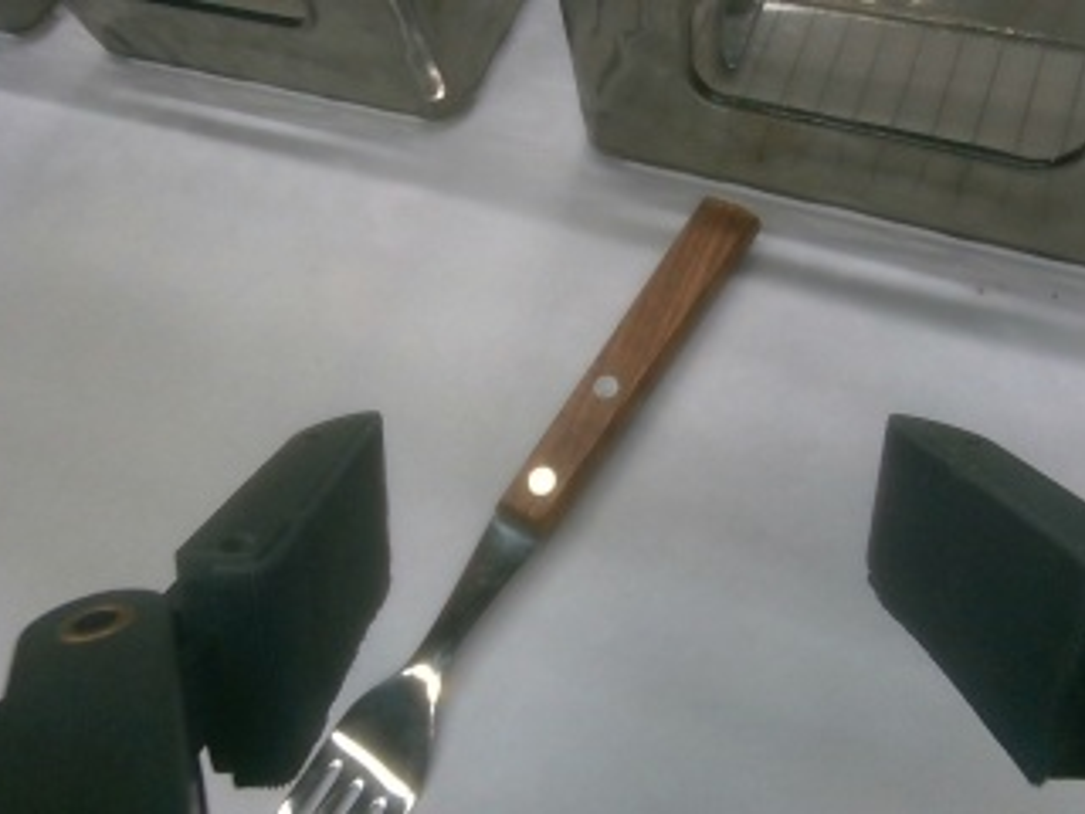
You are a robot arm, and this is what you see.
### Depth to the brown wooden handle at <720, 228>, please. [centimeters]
I'd estimate 19 cm.

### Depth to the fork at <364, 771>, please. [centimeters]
I'd estimate 16 cm.

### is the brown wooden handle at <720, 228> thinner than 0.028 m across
Yes.

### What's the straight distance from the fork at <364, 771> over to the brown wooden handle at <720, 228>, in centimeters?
It comes to 15 cm.

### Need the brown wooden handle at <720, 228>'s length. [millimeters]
Looks like 96 mm.

